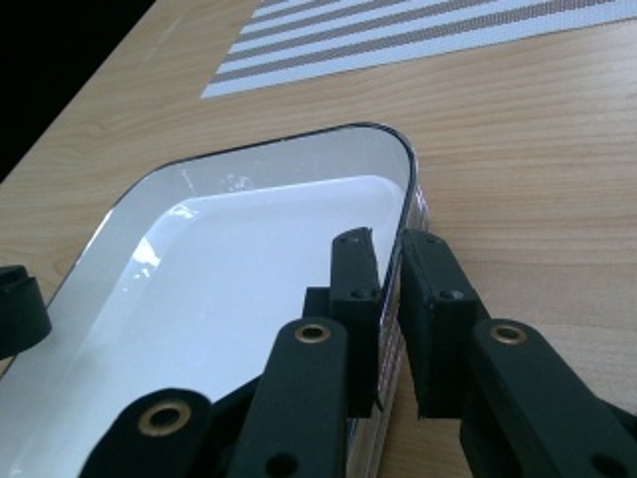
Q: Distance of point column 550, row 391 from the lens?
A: I'd estimate 5.3 cm.
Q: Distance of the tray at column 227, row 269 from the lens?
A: I'd estimate 18.5 cm.
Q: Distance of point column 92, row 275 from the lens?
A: I'd estimate 19.7 cm.
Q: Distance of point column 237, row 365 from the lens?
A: I'd estimate 15.2 cm.
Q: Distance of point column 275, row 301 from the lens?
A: I'd estimate 16.4 cm.
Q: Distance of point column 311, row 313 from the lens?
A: I'd estimate 8.2 cm.
